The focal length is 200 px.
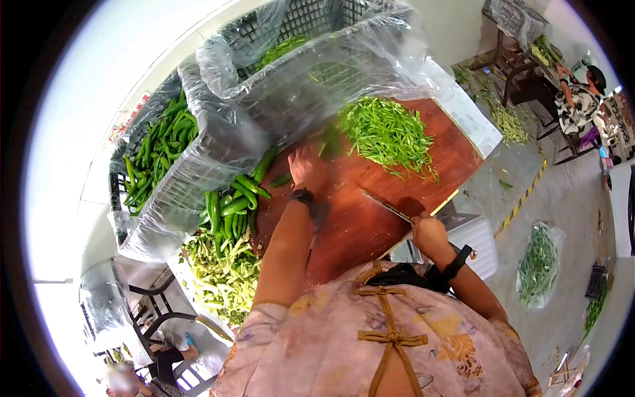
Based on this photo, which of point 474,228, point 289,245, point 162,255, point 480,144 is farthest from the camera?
point 474,228

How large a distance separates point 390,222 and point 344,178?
0.552 feet

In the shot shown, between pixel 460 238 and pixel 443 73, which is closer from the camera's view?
pixel 443 73

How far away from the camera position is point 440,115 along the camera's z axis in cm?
54.5

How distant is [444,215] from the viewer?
121.1 cm

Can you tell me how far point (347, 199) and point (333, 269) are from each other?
184 millimetres

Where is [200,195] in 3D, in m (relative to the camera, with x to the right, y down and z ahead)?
(-0.355, -0.040, 0.450)

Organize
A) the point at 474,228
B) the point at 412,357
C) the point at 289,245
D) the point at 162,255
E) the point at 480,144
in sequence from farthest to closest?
the point at 474,228 > the point at 480,144 > the point at 162,255 > the point at 289,245 > the point at 412,357

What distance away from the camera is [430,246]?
1.236ft

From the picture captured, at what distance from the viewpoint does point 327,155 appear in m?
0.535

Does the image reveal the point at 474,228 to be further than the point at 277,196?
Yes

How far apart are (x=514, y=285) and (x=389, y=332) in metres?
1.845

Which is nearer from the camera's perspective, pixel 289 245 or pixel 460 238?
pixel 289 245

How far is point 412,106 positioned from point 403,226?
374 millimetres

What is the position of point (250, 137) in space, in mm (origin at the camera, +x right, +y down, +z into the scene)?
(-214, -183, 461)

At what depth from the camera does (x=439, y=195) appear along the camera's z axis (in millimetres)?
518

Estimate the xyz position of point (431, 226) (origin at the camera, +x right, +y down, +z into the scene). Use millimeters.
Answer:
(197, 33, 387)

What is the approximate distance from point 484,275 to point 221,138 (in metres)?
1.076

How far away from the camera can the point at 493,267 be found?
2.325 feet

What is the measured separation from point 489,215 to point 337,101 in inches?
53.61

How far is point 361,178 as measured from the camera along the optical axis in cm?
53.6

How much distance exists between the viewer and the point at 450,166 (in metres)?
0.523

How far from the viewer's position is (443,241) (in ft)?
1.216
